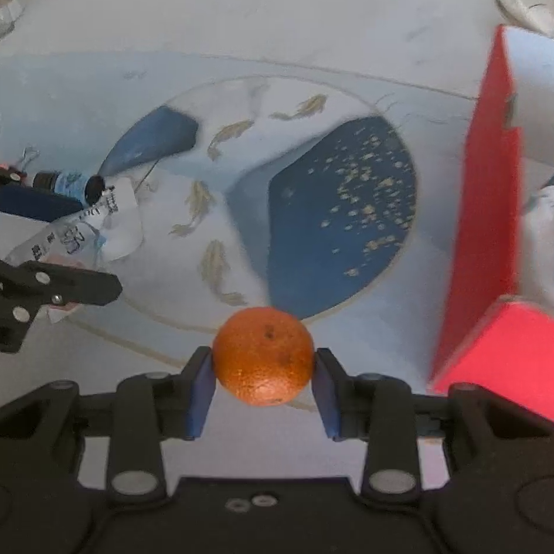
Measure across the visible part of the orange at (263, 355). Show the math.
Real size ≈ 3.3 cm
Endpoints: (263, 307), (263, 405)
Size in the image = 405 - 307 = 98 px
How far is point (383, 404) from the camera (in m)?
0.086
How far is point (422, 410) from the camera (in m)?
0.089
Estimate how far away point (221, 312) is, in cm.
25.5
